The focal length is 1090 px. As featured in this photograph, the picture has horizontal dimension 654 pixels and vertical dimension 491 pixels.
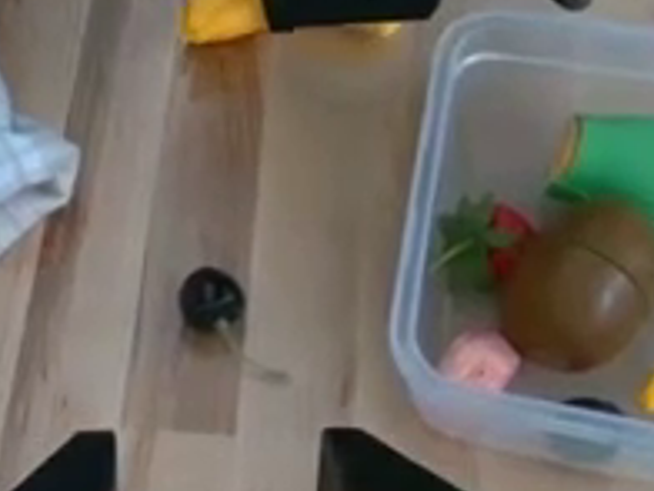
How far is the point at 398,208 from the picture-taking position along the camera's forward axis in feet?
1.524

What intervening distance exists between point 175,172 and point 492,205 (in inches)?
5.25

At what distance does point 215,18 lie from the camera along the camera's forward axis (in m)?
0.489

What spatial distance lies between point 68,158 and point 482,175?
174 mm

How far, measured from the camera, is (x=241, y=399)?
1.355 ft

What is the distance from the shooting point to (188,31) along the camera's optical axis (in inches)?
19.63

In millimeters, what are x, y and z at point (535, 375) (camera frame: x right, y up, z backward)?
(76, -49, -427)

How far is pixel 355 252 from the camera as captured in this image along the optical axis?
452mm

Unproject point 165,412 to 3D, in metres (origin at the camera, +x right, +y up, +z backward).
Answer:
(-0.062, -0.063, -0.407)

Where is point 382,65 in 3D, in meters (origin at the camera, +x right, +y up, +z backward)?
(0.022, 0.081, -0.505)

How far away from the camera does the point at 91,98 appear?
1.591ft

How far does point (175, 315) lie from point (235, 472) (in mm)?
69

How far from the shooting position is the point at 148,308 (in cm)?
42.9

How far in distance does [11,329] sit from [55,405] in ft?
0.128

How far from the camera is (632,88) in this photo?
0.510m

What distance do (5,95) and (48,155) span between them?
49mm

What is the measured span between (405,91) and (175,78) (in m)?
0.103

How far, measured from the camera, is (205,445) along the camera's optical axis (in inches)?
15.81
